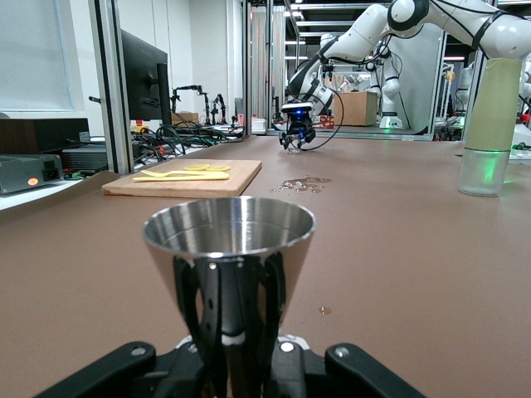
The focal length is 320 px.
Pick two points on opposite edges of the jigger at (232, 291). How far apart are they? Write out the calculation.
True span: about 3.6 cm
Edges: (156, 267), (285, 309)
Span in the image = sqrt((285 - 156)^2 + (309 - 267)^2) = 136 px
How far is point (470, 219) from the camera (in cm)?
45.9
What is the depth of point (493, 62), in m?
0.536
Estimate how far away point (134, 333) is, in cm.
21.8
